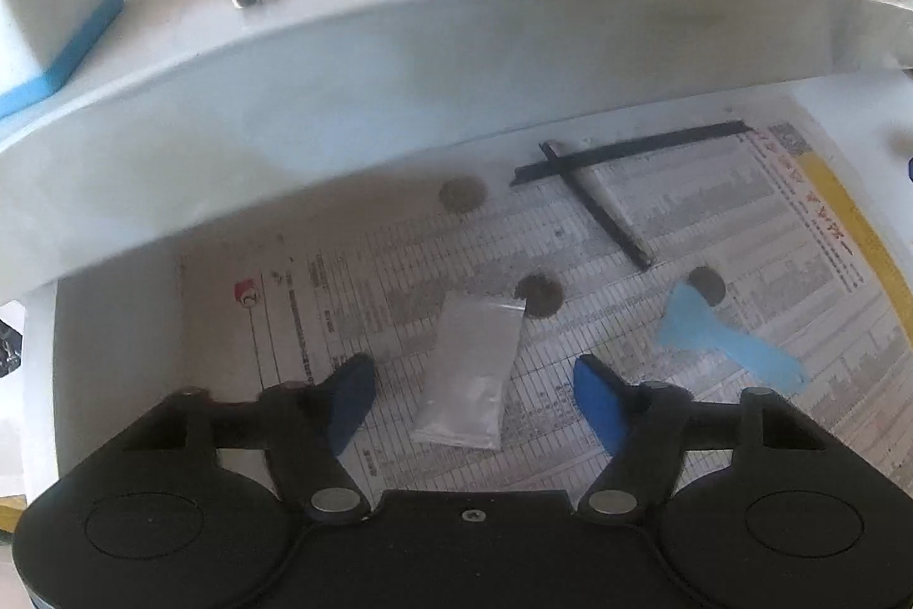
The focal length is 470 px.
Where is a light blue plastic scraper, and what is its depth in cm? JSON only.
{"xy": [722, 340], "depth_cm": 17.3}
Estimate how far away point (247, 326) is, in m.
0.175
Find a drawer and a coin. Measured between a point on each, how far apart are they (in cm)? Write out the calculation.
Drawer: pixel (112, 346), depth ≈ 11.2 cm
Coin: pixel (538, 294), depth ≈ 18.5 cm
Offset in the image plane ≈ 13.7 cm
Depth offset = 18.5 - 11.2 = 7.3 cm
Distance = √(offset in the image plane² + depth offset²) = √(13.7² + 7.3²) = 15.5 cm
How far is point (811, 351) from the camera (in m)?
0.169
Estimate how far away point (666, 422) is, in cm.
7.9
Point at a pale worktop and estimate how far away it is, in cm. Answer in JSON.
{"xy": [465, 32], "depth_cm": 6.3}
